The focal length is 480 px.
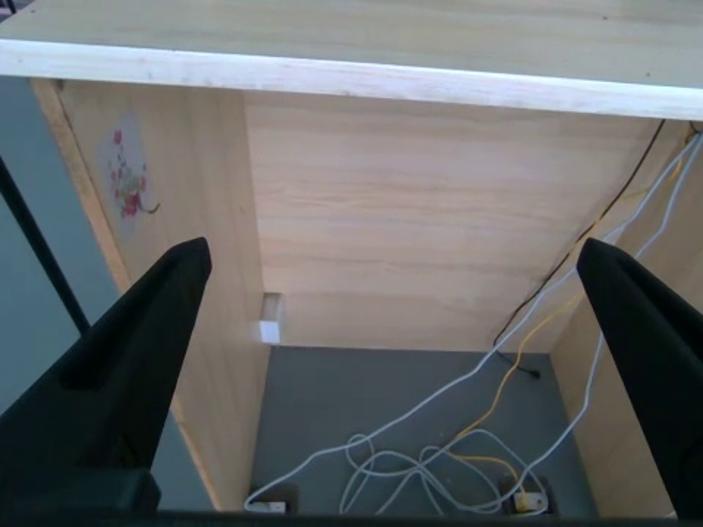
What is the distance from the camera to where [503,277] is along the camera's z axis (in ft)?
3.504

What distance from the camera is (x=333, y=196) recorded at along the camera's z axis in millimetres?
916

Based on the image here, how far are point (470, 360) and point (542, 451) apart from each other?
259 millimetres

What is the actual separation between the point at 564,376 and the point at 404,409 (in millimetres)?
398

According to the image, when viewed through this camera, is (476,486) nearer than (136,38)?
No

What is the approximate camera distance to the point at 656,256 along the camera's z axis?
0.884 m

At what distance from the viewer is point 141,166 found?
385 millimetres

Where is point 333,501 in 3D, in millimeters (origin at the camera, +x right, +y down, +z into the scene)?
(-36, 489, 1013)

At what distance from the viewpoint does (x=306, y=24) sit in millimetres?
273

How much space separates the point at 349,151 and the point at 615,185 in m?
0.489

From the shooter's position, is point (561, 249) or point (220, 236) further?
point (561, 249)

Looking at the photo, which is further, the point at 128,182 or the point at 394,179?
the point at 394,179

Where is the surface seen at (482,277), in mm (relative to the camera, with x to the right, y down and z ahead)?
(286, 31, 1069)

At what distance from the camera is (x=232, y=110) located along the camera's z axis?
701 millimetres

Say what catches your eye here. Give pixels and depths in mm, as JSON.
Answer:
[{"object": "table", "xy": [334, 60], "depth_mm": 234}]

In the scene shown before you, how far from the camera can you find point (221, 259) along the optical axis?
2.205 ft

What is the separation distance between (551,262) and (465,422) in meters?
0.413

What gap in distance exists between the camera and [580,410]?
111.2cm
